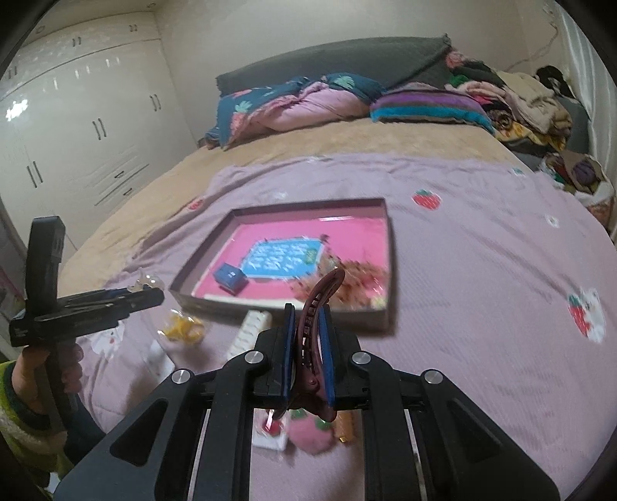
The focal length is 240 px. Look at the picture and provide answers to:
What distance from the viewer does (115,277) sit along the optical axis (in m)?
0.437

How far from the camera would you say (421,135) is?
749 millimetres

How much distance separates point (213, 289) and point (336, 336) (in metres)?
0.301

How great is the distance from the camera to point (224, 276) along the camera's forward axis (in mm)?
328

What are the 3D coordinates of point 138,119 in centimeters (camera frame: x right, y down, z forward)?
(-176.4, -140.8, 171.8)

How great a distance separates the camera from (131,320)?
324mm

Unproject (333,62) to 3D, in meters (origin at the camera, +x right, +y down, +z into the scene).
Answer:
(0.221, -1.550, 1.450)

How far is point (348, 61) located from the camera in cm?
141.3

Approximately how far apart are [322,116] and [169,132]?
6.761 ft

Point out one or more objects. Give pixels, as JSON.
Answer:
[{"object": "maroon hair clip", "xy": [314, 328]}]

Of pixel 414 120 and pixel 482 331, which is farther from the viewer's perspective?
pixel 414 120

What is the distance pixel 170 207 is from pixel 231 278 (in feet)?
1.956

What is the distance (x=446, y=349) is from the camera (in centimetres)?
19.6

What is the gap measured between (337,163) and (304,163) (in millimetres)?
100

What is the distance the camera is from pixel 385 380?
62 mm

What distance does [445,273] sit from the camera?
266mm

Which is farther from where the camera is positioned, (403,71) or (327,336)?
(403,71)

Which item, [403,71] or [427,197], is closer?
[427,197]
